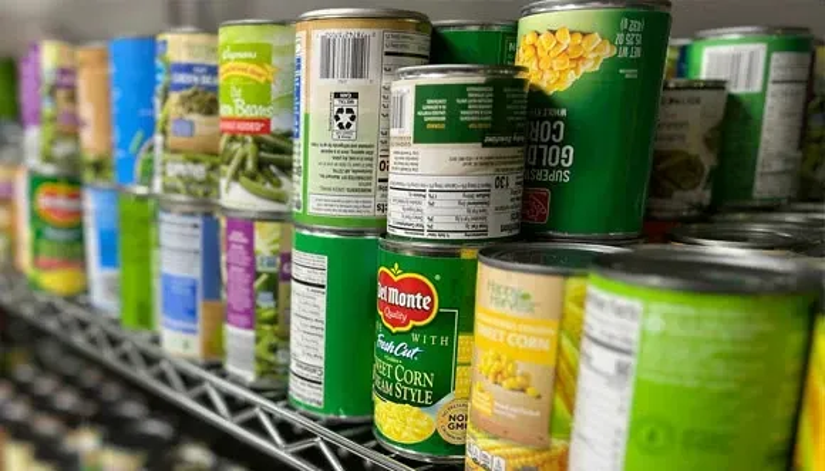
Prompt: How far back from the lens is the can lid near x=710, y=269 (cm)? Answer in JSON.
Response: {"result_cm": 37.5}

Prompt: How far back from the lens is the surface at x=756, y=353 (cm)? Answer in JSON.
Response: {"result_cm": 34.9}

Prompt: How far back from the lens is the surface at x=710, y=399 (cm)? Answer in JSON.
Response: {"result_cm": 35.1}

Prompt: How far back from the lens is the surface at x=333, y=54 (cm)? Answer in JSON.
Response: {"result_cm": 44.2}

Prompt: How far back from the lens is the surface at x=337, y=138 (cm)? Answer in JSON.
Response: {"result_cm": 44.8}

